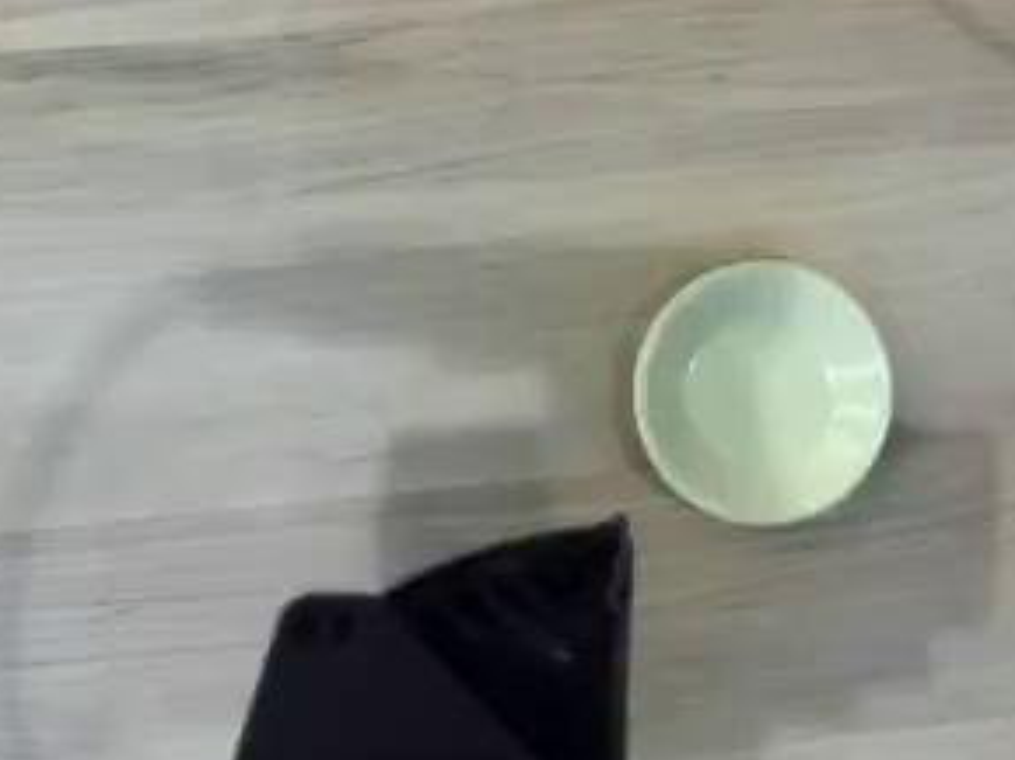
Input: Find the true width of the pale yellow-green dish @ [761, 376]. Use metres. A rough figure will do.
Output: About 0.08 metres
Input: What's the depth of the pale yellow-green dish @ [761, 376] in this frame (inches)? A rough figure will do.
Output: About 15 inches
